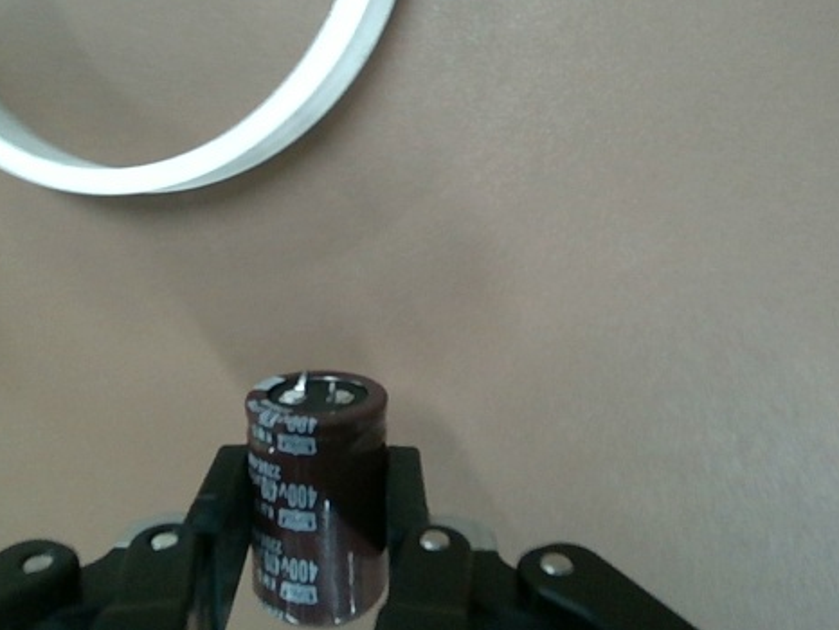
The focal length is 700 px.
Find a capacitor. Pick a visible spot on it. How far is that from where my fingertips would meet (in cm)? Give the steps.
Where the fingertips would meet: at (316, 510), depth ≈ 16.4 cm
Capacitor: at (314, 486), depth ≈ 13.7 cm
Forward = object depth − fingertip depth = 13.7 − 16.4 = -2.7 cm
Right of the fingertips ≈ 0.1 cm
Down from the fingertips ≈ -1.5 cm
Total distance = √(forward² + right² + down²) = √((-2.7)² + 0.1² + (-1.5)²) = 3.1 cm
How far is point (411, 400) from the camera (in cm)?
20.2
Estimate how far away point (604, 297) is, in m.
0.189
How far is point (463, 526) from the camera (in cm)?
17.3
